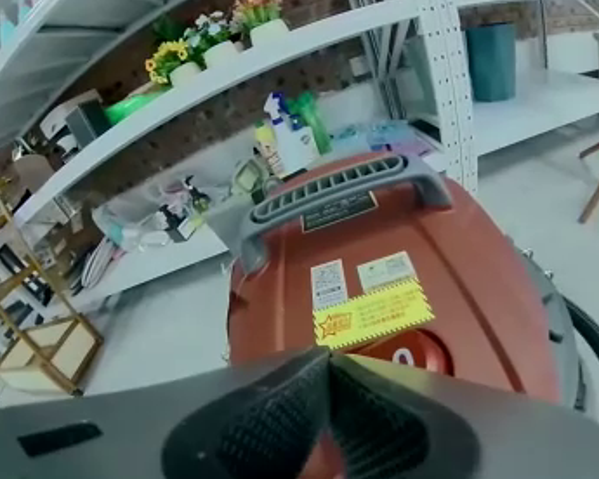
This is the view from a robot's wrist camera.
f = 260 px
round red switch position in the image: (401, 351)
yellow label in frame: Yes.
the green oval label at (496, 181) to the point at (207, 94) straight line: Not found.
